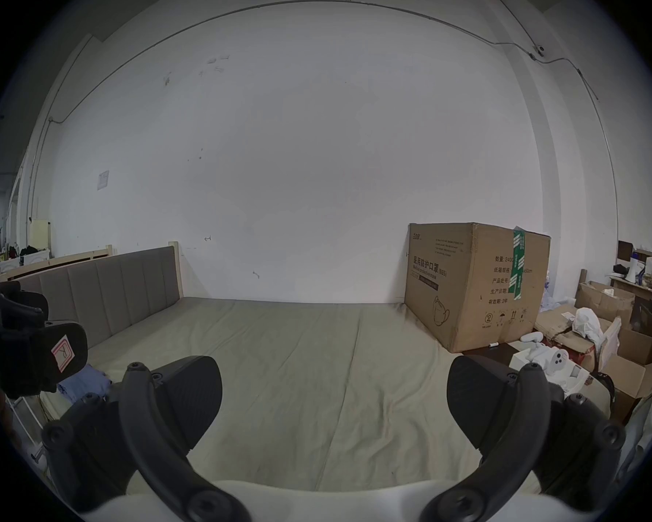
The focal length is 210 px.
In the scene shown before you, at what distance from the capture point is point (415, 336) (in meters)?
0.800

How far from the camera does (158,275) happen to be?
972 millimetres

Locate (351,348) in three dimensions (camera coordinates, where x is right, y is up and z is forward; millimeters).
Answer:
(95, -330, 737)

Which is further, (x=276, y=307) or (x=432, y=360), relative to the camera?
(x=276, y=307)

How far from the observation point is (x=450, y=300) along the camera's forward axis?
713mm

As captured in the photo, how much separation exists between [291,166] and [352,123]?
0.460 m

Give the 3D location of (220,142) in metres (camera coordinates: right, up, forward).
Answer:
(-0.687, 0.766, 1.096)

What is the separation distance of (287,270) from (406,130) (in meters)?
1.157

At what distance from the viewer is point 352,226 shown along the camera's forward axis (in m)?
1.183

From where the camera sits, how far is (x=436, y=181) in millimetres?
1125

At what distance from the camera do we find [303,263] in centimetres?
121.4

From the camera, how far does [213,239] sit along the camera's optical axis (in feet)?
3.903

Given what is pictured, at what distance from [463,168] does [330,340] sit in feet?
4.381

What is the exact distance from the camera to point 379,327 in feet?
2.932

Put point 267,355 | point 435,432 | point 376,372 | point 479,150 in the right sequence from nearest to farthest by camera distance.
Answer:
point 435,432 < point 376,372 < point 267,355 < point 479,150

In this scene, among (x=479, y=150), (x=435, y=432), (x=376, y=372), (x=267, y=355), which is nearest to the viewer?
(x=435, y=432)

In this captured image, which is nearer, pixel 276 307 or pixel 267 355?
pixel 267 355

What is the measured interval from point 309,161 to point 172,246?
40.88 inches

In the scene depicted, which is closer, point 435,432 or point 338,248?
point 435,432

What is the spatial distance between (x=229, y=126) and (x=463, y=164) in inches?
61.86

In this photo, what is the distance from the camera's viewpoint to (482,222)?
3.785ft

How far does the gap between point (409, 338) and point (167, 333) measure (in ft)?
3.519

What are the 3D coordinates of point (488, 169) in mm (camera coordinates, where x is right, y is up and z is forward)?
(1157, 662, 1083)
